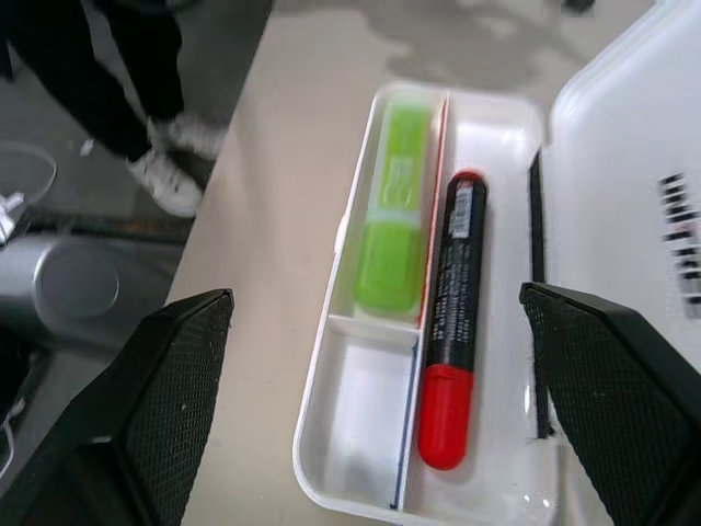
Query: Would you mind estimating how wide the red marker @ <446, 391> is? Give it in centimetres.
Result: 1.8
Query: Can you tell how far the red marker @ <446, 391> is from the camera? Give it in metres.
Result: 0.153
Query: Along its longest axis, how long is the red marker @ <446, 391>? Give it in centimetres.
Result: 12.1
